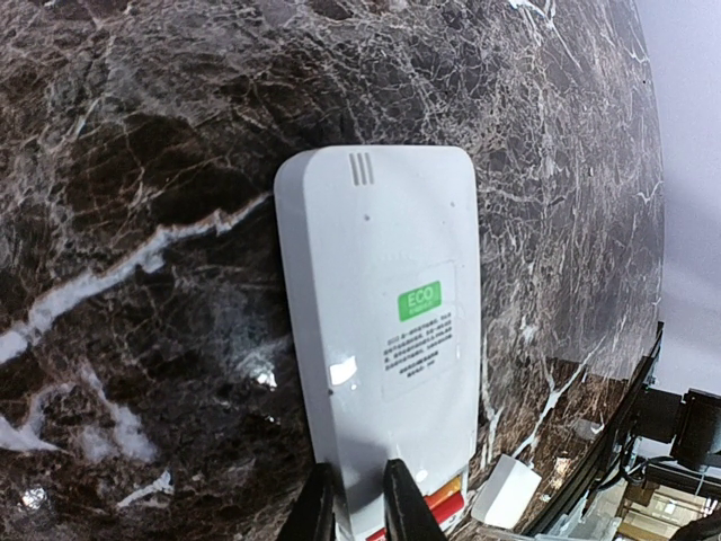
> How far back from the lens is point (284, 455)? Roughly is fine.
9 centimeters
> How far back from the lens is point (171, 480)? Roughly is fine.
8 centimeters
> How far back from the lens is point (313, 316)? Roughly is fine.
8 centimeters
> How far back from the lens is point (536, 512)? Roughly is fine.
22 centimeters
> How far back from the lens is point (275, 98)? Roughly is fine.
8 centimeters
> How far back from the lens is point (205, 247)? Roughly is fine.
8 centimeters
